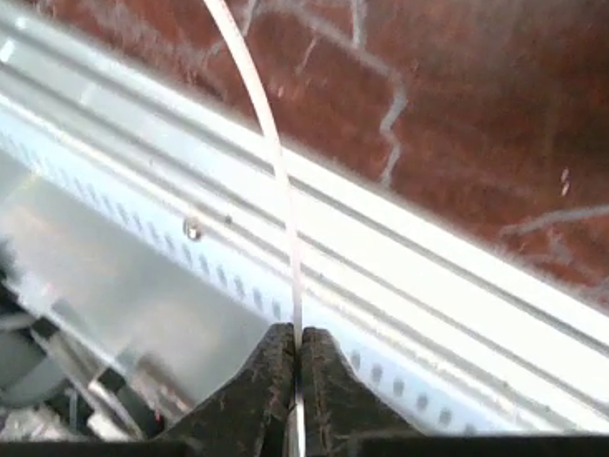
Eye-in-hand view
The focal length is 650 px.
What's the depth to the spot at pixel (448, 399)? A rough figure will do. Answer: 0.25 meters
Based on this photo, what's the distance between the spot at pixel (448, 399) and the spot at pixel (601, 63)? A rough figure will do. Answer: 0.16 meters
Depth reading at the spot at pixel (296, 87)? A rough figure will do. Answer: 0.18 meters
